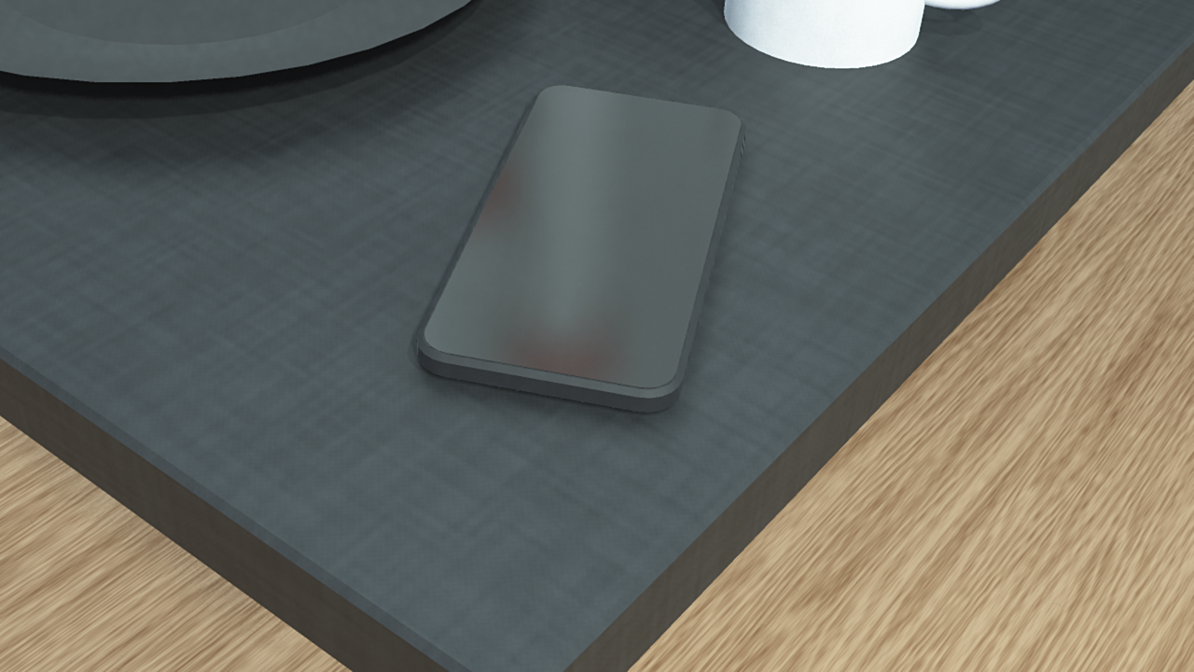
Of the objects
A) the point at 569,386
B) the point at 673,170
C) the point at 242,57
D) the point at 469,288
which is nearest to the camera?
the point at 569,386

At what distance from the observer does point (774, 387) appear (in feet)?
1.289

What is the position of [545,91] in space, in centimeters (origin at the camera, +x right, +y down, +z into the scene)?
(-1.7, -8.2, 49.1)

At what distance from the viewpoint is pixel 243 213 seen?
1.452ft

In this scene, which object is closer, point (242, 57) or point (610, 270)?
point (610, 270)

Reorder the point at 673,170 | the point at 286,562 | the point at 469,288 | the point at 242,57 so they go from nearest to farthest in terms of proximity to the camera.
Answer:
the point at 286,562
the point at 469,288
the point at 673,170
the point at 242,57

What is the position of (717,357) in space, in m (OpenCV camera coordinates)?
(0.033, 0.006, 0.401)

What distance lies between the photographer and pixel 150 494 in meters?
0.371

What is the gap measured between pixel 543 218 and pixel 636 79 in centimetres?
10.4

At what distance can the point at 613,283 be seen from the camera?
1.350ft

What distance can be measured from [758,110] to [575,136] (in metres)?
0.073

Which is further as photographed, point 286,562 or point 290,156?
point 290,156

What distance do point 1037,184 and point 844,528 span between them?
33.02 inches

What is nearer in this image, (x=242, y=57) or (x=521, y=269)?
(x=521, y=269)

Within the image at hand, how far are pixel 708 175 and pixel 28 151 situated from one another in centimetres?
21.4

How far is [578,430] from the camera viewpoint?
37.6 centimetres

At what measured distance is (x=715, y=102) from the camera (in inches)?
19.99

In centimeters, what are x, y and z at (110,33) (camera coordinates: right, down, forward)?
(-17.1, -10.6, 51.5)

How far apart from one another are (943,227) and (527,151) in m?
0.132

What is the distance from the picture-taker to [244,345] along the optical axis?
1.296 ft

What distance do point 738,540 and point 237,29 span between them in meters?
0.272

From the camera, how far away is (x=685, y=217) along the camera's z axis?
0.438 meters

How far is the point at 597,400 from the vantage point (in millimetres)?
381
